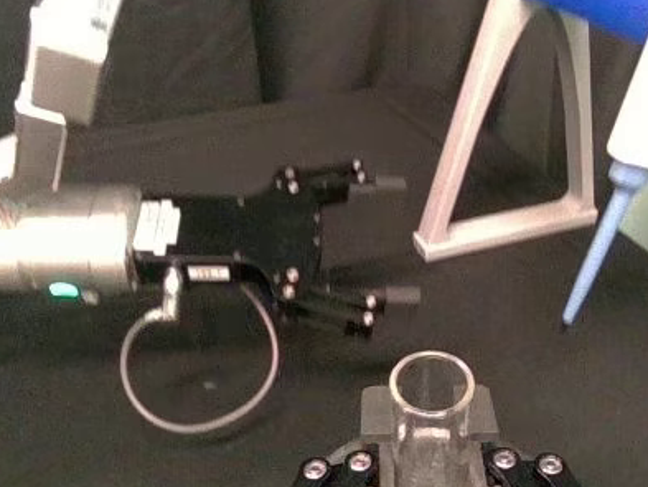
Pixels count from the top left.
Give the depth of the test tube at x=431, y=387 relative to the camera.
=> 15.0 centimetres.
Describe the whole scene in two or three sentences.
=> A silver robot arm with a black two-fingered gripper reaches in from the left over a dark surface, with a looped cable hanging from it. At the bottom, another gripper holds a clear, open-topped tube. A pale angled stand and a white object with a blue tapered tip are on the right.
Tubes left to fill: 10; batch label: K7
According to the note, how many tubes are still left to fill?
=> There are 10 tubes left to fill.
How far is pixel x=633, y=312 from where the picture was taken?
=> 45.4 centimetres.
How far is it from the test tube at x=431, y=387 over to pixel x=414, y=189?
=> 46.7 centimetres.
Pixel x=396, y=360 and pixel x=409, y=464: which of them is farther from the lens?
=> Pixel x=396, y=360.
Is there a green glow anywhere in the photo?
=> Yes, there is.
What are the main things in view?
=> A robot arm with a black gripper, a looped cable, a clear tube held by another gripper, a pale stand and a white object with a blue tip are in view.
